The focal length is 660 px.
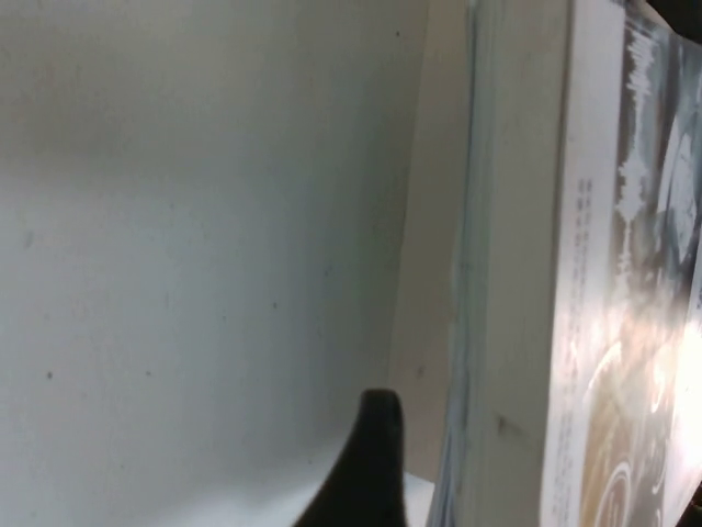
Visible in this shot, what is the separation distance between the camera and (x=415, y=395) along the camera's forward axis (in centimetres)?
25.0

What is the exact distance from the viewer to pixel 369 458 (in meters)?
0.086

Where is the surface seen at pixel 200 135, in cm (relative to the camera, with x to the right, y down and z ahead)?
(-3.6, -3.4, 16.3)

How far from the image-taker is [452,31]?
0.242 m

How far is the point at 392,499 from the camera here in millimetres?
77

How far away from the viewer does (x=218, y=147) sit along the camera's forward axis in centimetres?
16.8

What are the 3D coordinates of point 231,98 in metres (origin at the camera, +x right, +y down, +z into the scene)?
(-0.029, -0.045, 0.170)

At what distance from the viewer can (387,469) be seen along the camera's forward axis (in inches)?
3.29

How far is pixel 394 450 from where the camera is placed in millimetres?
89

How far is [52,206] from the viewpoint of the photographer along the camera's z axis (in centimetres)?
13.5

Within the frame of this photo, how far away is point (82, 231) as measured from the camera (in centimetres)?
14.0
